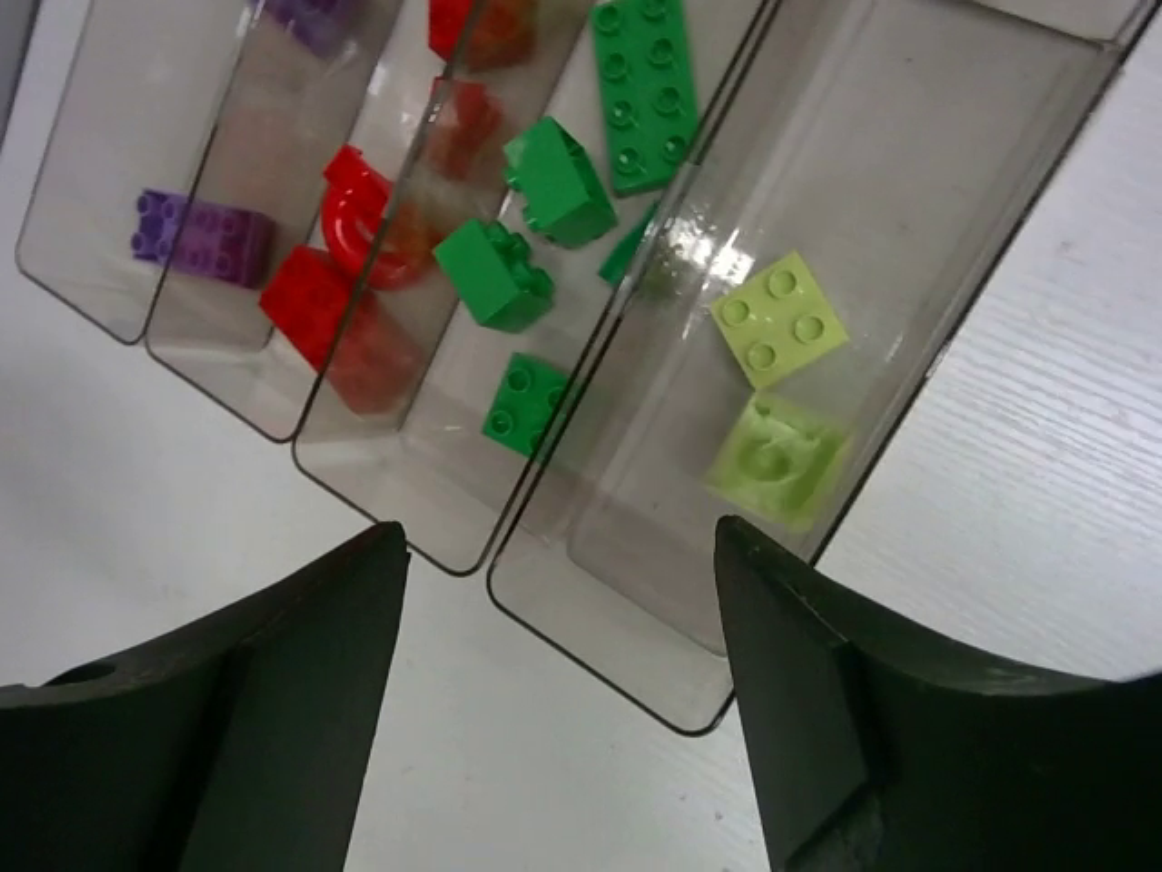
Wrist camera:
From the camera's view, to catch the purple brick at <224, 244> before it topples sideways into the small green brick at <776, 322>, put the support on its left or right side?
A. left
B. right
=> B
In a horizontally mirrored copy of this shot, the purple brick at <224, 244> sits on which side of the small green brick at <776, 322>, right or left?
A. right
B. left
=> A
